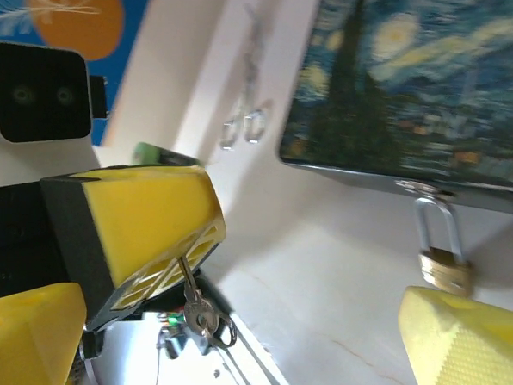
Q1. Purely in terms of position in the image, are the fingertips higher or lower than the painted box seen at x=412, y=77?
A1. In the image, the fingertips appear lower than the painted box seen at x=412, y=77.

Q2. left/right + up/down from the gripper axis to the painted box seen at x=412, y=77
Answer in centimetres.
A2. To center the painted box seen at x=412, y=77 on the tool axis, the gripper moves 9.9 centimetres to the right and 3.9 centimetres up.

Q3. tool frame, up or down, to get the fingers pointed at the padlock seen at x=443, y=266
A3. To aim directly at the padlock seen at x=443, y=266, the end effector must shift, in its own frame, down.

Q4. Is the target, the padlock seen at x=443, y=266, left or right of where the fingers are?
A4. The lateral correction needed for the padlock seen at x=443, y=266 is to the right.

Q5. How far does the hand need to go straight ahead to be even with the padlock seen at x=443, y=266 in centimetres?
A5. Moving straight along its axis, the tool tip reaches the level of the padlock seen at x=443, y=266 after 9.7 centimetres.

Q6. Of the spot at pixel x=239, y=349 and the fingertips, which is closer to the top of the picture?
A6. The fingertips are nearer the top of the picture than the spot at pixel x=239, y=349.

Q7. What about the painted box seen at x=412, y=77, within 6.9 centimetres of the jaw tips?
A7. No.

